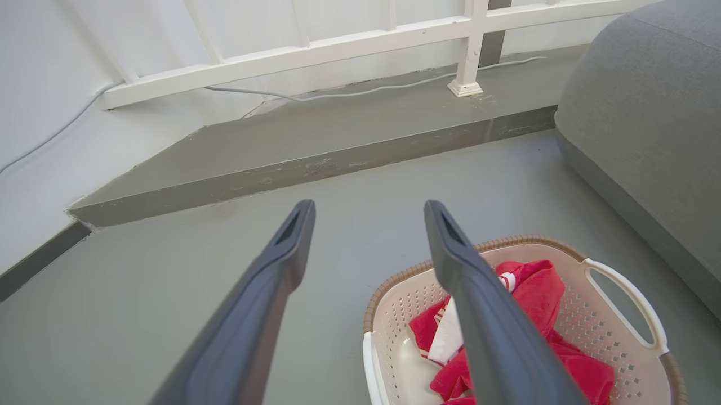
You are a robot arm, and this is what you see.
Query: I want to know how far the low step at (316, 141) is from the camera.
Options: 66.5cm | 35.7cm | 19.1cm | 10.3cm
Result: 66.5cm
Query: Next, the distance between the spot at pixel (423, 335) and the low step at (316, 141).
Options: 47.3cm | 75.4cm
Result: 47.3cm
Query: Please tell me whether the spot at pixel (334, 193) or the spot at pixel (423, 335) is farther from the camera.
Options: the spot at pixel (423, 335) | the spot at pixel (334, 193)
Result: the spot at pixel (334, 193)
